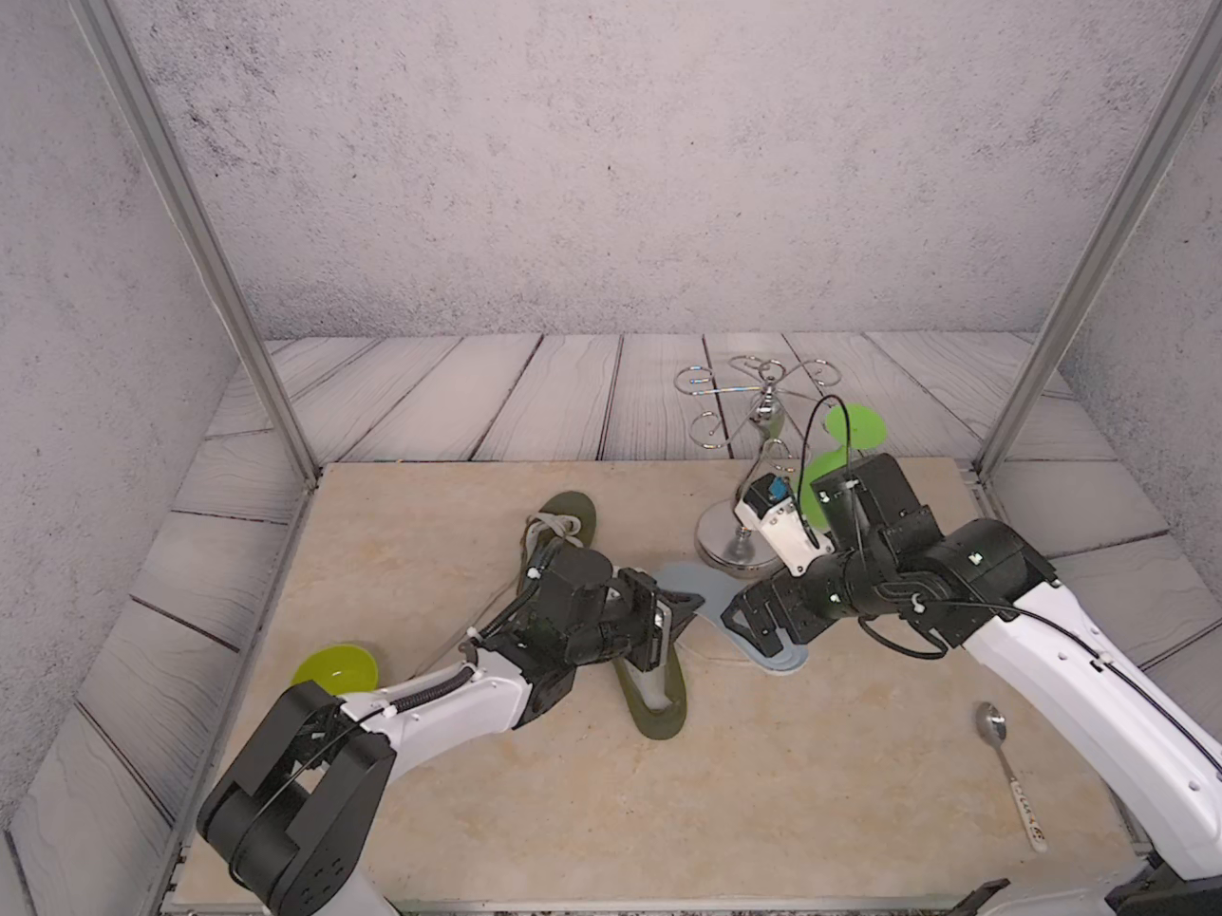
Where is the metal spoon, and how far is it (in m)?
(1036, 837), 0.828 m
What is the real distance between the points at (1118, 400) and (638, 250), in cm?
67.2
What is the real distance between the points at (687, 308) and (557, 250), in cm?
20.8
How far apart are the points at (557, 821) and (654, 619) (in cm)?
29.6
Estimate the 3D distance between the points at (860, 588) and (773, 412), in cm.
39.0
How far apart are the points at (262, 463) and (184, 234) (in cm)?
35.0
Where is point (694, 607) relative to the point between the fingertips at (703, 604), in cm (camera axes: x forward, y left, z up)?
-3.0, 1.4, -0.1
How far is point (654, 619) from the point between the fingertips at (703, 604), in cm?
10.0
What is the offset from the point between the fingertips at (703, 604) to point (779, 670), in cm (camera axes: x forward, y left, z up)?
-11.7, -6.1, -5.3
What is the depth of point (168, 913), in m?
0.82
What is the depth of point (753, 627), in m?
0.64
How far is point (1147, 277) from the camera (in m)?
0.90
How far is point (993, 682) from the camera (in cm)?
49.1
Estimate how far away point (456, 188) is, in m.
0.92
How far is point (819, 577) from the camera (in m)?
0.62
